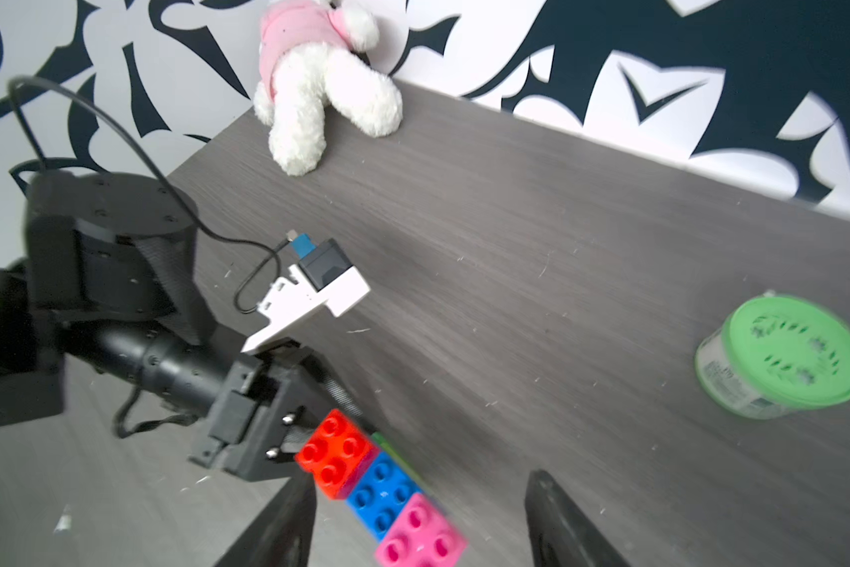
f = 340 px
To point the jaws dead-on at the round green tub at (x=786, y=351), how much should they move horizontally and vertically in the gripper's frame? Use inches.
8.8 inches to the right, then 1.4 inches down.
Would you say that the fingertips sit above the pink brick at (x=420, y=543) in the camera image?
Yes.
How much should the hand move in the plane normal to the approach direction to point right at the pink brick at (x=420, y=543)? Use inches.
0.3 inches to the left, then 3.0 inches down.
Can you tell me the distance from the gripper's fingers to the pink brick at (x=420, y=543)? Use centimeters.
~8.1 centimeters.
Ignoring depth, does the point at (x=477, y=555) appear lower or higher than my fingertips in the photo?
Lower.
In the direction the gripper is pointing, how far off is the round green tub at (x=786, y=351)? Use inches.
~4.5 inches.
